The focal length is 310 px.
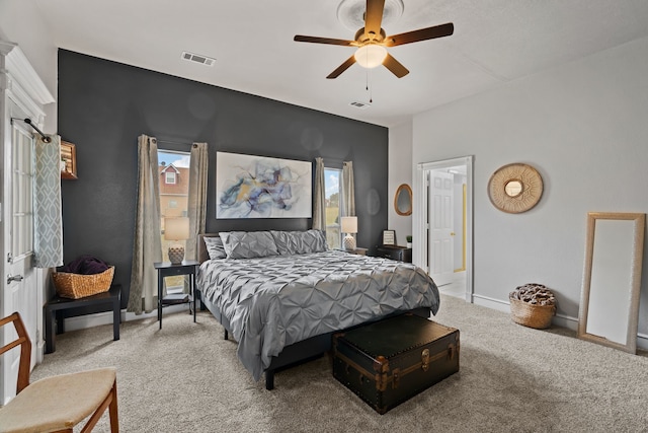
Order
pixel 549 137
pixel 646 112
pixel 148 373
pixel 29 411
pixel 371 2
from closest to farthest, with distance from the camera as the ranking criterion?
1. pixel 29 411
2. pixel 371 2
3. pixel 148 373
4. pixel 646 112
5. pixel 549 137

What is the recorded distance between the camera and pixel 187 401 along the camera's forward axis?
2.21 metres

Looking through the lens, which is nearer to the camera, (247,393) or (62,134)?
(247,393)

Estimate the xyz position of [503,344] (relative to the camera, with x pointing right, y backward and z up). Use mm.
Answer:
(1874, -3184, -1330)

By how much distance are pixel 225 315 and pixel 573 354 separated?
3374 millimetres

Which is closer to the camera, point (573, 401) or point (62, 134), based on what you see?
point (573, 401)

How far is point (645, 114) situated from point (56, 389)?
526 cm

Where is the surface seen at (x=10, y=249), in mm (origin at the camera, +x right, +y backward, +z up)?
(-2233, -2176, -238)

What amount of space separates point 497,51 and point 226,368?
4.28 m

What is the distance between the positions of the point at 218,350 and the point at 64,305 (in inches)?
62.6

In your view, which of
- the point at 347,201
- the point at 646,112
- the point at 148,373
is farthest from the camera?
the point at 347,201

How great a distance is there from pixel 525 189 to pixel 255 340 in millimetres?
3844

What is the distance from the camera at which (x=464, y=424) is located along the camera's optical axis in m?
1.95

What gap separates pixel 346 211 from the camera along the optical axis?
19.1 feet

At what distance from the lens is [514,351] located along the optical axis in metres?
3.02

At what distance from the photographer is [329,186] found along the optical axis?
231 inches

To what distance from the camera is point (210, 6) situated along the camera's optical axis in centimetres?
272

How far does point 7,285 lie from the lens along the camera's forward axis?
2066mm

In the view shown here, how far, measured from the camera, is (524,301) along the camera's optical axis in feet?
12.2

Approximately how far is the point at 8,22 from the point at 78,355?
2774 mm

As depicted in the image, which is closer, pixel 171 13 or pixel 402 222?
pixel 171 13

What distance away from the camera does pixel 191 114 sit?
4.28 metres

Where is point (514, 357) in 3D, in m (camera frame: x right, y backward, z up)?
(1.80, -2.88, -1.33)
